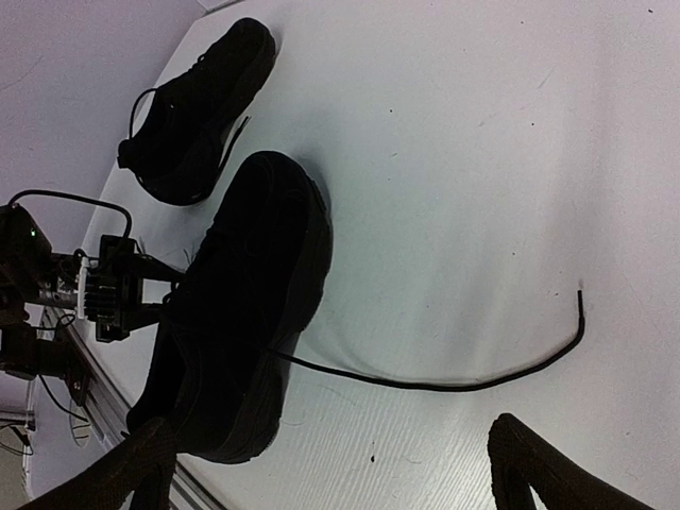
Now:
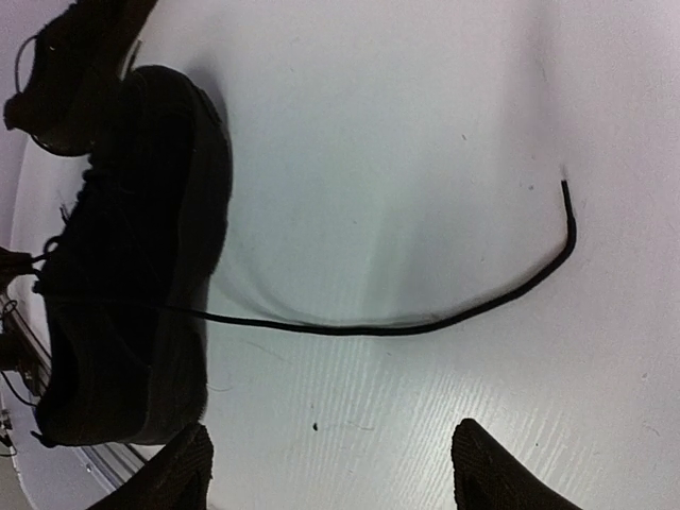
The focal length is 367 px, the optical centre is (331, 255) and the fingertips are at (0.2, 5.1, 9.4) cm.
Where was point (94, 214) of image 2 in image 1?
[222, 267]
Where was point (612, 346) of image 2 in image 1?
[604, 410]
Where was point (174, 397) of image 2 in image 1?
[254, 424]
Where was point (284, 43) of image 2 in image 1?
[383, 153]
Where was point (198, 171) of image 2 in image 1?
[308, 248]
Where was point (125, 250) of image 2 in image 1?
[245, 300]
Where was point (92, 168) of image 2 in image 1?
[214, 226]
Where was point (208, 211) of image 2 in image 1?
[311, 281]
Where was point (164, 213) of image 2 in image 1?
[279, 277]
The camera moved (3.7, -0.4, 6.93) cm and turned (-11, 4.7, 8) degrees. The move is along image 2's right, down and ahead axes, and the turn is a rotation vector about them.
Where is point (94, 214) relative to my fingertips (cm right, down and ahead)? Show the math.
Match in image 1: (222, 267)
Lens distortion: too large to triangulate
Depth ~ 18.7 cm
Right of the camera ~ -14.3 cm
Down from the camera ~ -2.5 cm
From the fingertips = (right, down, depth) - fingertips = (-14.3, -2.5, 18.7) - (0.2, 5.1, 9.4) = (-14.5, -7.6, 9.3) cm
Would the fingertips close on that exact spot? no
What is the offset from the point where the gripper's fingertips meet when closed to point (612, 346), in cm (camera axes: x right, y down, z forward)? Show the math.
Match in image 1: (604, 410)
Lens distortion: too large to triangulate
Depth ~ 13.5 cm
Right of the camera ~ 13.3 cm
Down from the camera ~ 4.4 cm
From the fingertips = (right, down, depth) - fingertips = (13.3, 4.4, 13.5) - (0.2, 5.1, 9.4) = (13.1, -0.7, 4.1) cm
Would the fingertips close on that exact spot? no
